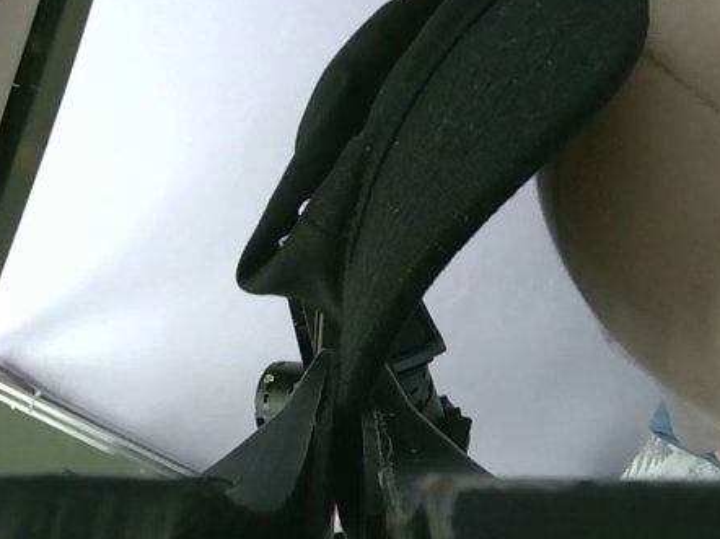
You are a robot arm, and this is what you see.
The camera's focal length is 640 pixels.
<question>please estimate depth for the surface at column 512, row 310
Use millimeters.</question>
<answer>roughly 881 mm</answer>
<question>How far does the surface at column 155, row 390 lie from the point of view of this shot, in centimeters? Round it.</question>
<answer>roughly 97 cm</answer>
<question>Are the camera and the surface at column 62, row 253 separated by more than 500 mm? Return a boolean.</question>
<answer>true</answer>
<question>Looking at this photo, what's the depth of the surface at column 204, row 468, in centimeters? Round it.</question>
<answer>roughly 100 cm</answer>
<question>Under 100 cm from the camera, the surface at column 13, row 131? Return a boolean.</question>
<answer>false</answer>
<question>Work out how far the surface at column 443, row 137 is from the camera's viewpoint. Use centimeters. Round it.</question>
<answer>roughly 11 cm</answer>
